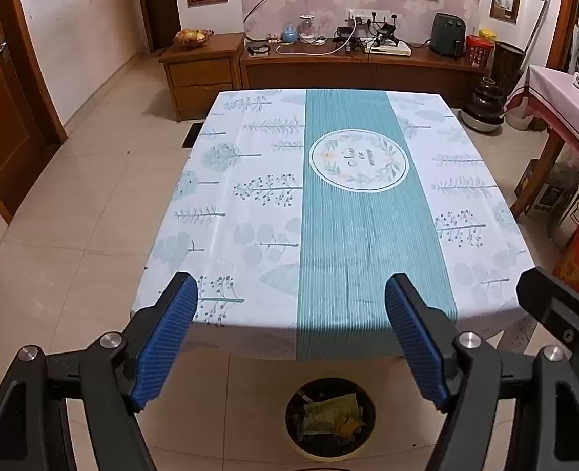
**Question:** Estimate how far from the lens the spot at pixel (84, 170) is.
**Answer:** 168.3 centimeters.

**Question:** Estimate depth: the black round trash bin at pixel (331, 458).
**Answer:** 60.7 centimeters.

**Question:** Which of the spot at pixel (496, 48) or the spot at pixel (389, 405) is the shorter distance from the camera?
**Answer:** The spot at pixel (389, 405).

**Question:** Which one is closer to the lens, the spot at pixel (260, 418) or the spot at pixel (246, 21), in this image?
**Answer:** The spot at pixel (260, 418).

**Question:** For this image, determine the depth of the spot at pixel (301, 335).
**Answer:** 43.0 centimeters.

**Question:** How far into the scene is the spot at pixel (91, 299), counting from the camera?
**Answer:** 112.8 centimeters.

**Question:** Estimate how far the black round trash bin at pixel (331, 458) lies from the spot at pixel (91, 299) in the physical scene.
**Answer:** 109.0 centimeters.

